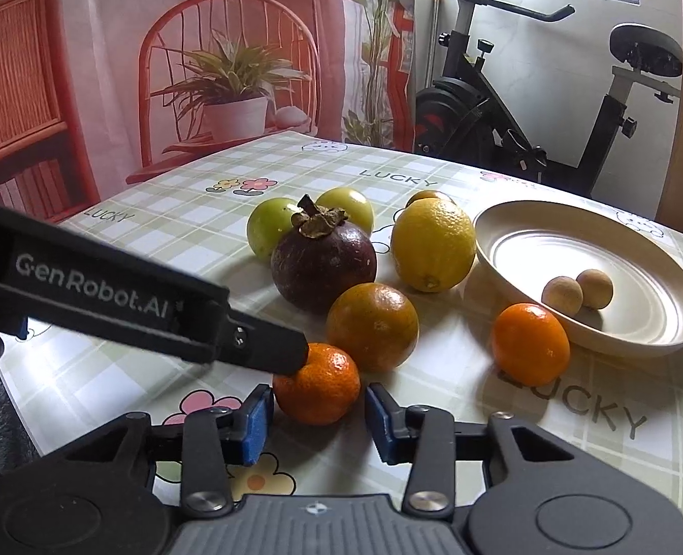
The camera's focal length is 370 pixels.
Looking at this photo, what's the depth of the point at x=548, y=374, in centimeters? 15.7 centimeters or so.
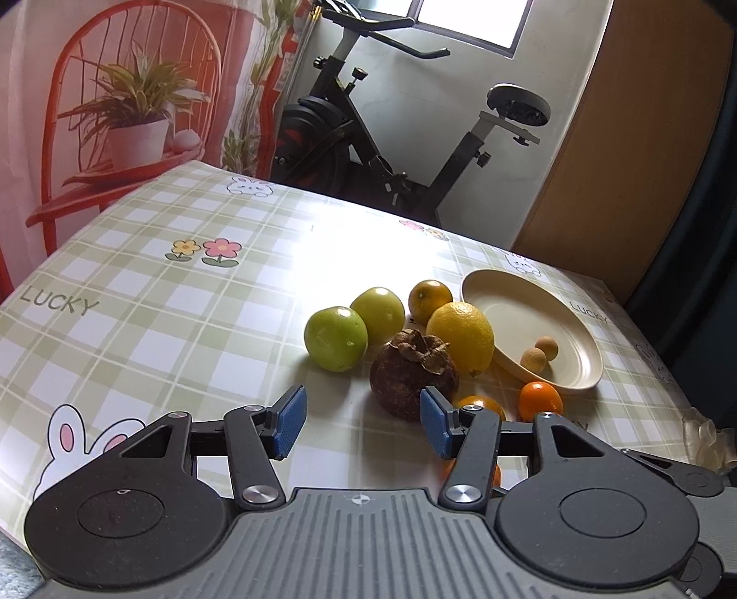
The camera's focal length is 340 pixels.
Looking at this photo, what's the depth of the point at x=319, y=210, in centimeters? 47.6 centimeters or so.
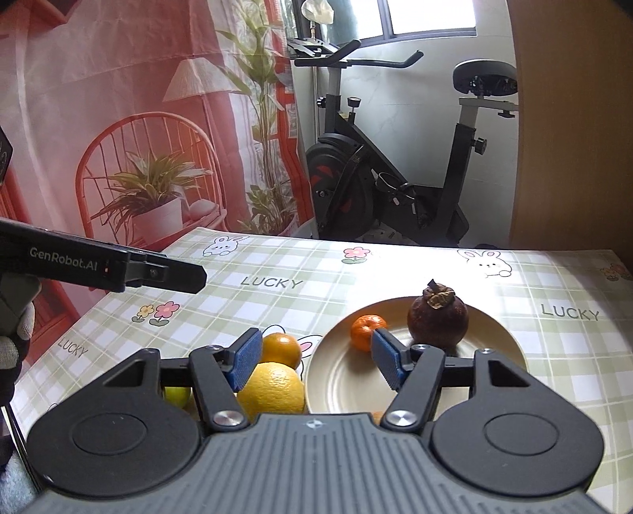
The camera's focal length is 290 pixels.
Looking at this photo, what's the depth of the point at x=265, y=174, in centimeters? 103.2 centimeters or so.
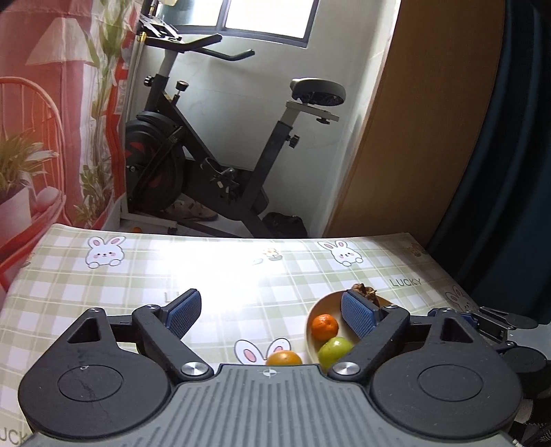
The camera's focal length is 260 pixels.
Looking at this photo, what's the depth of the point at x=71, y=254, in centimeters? 34.1 centimeters or so.
